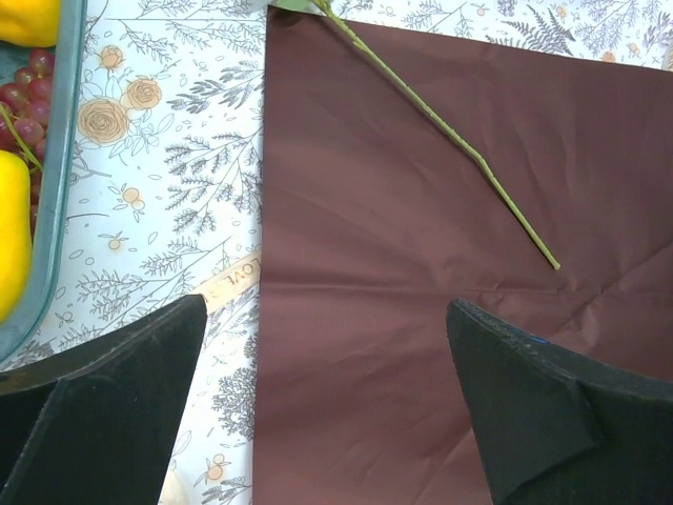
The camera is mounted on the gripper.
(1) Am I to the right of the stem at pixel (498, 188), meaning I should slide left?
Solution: nope
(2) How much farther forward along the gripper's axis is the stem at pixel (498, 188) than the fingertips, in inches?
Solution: 10 inches
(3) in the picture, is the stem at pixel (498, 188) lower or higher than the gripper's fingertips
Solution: higher
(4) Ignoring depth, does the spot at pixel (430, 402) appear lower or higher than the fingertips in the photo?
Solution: lower
